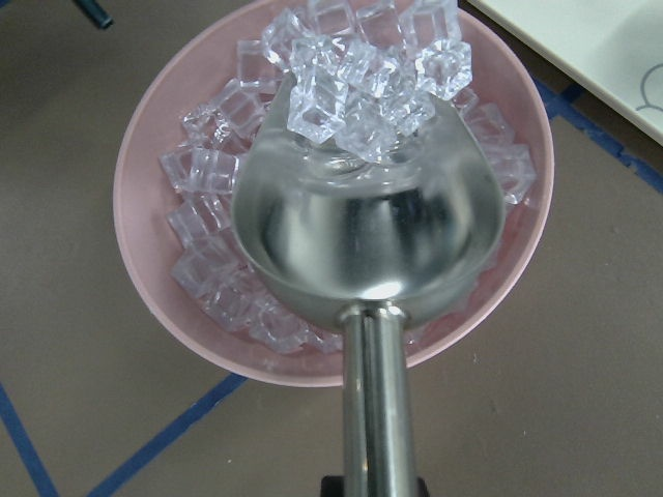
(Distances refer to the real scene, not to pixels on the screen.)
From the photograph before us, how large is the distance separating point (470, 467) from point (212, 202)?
0.197 metres

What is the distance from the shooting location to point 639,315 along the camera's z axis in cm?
26.6

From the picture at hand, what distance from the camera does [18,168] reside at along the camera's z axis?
360mm

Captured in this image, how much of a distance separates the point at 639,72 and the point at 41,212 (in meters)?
0.418

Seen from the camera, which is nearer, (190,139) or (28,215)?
(190,139)

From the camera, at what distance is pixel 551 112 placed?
0.309 meters

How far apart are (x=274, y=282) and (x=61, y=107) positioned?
31.4cm

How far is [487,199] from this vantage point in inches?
6.28

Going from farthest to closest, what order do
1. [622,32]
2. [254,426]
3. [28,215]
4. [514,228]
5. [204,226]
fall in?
1. [28,215]
2. [622,32]
3. [254,426]
4. [204,226]
5. [514,228]

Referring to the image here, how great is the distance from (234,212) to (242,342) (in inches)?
3.36

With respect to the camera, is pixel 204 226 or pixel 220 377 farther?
pixel 220 377

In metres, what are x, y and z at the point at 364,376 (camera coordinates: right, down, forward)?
(0.008, 0.035, 0.129)

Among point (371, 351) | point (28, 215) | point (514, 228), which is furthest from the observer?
point (28, 215)

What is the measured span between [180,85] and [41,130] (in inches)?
7.19

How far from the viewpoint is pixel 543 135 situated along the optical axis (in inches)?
8.14

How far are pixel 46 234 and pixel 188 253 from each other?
157 mm

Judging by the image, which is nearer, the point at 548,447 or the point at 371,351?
the point at 371,351

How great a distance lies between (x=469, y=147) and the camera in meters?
0.168

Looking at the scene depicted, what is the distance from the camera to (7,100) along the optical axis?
38.1 cm

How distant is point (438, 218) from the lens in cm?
15.3

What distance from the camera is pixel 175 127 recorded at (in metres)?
0.257

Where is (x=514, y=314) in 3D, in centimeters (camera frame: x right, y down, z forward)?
(10.4, 3.9, 27.6)

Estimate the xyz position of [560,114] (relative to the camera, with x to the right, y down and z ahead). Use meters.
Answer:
(0.147, -0.085, 0.308)
